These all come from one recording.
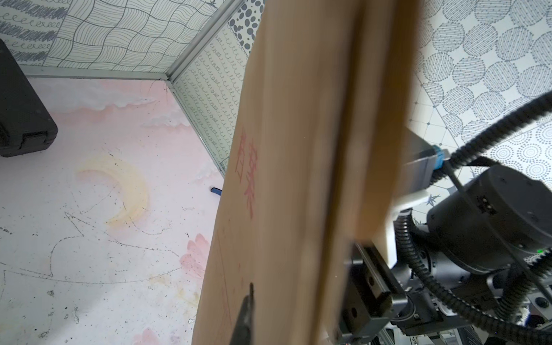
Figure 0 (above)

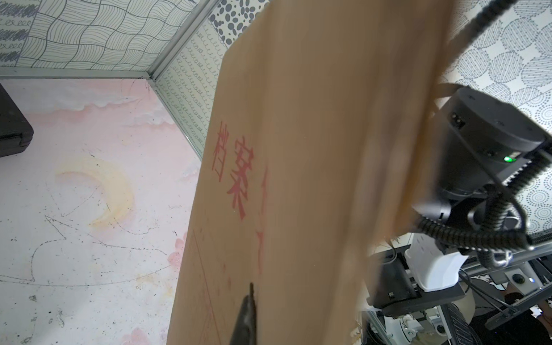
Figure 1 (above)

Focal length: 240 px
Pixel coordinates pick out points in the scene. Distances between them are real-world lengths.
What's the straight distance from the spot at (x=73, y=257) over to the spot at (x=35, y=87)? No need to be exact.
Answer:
They're about 35 cm apart.
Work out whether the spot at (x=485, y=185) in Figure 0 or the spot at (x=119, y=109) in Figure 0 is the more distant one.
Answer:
The spot at (x=119, y=109) in Figure 0 is farther.
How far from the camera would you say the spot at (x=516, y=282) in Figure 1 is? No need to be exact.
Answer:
Somewhere near 68 cm.
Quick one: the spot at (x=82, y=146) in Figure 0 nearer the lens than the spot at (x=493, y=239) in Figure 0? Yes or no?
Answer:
no
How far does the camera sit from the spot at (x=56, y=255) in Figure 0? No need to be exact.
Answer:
Its depth is about 37 cm.
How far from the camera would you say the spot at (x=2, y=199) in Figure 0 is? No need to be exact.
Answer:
The spot at (x=2, y=199) in Figure 0 sits about 34 cm away.
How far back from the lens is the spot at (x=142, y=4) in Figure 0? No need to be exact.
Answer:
Estimated at 53 cm.
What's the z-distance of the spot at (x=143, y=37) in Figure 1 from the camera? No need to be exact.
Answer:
Roughly 67 cm.
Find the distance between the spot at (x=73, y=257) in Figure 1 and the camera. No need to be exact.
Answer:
Depth: 40 cm.
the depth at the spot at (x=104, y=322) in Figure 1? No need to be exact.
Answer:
Depth: 39 cm.
